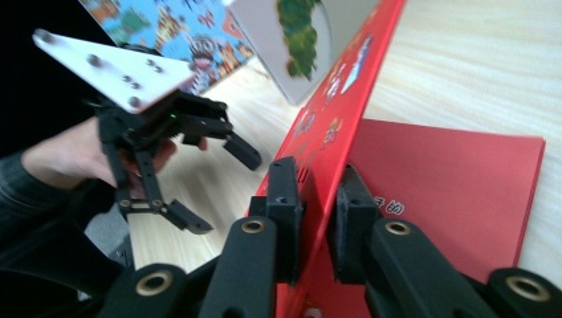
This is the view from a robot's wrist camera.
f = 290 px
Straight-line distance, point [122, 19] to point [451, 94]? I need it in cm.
43.7 cm
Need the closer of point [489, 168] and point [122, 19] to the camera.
point [489, 168]
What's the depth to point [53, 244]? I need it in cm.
39.2 cm
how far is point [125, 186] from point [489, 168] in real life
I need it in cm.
25.3 cm
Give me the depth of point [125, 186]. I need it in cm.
21.8 cm
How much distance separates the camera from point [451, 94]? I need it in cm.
23.9 cm
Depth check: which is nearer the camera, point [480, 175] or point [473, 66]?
point [480, 175]
